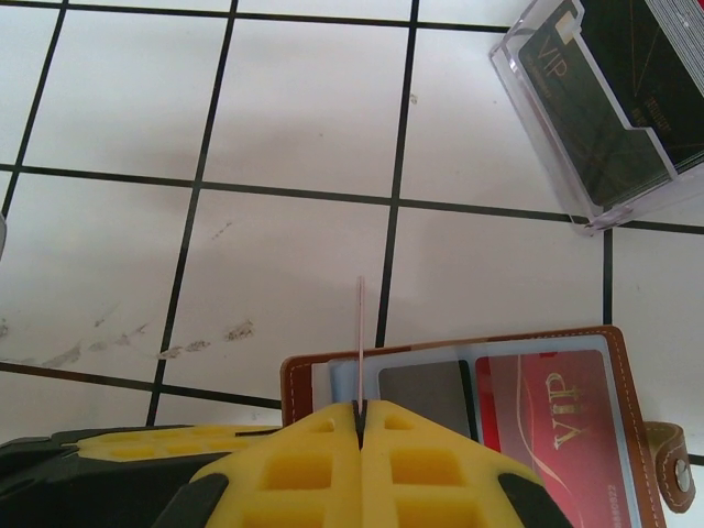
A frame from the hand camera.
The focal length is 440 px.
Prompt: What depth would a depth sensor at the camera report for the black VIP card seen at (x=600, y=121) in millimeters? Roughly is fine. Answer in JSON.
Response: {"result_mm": 181}

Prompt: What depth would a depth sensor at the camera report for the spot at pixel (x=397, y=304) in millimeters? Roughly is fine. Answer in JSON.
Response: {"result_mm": 201}

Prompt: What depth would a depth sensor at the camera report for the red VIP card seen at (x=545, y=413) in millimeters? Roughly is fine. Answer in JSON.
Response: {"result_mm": 170}

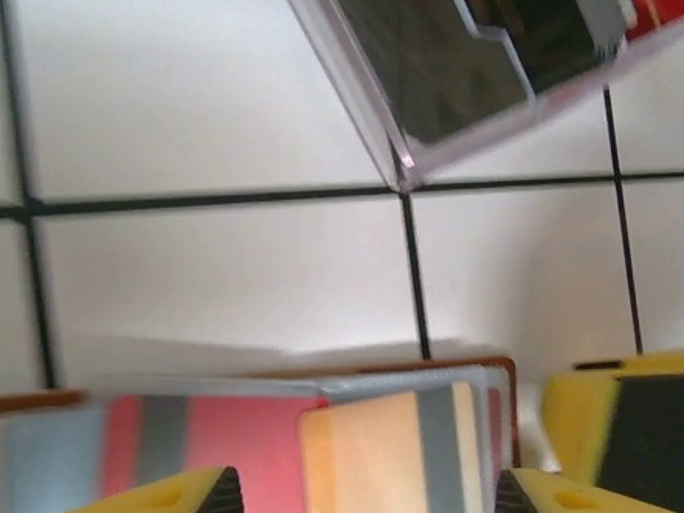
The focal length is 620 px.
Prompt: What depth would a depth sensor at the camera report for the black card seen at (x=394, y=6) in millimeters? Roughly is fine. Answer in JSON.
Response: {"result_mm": 156}

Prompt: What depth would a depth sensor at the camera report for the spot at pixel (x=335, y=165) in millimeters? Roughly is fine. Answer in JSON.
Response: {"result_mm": 173}

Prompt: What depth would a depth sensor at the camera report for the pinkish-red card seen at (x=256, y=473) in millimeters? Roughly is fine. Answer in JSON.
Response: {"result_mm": 144}

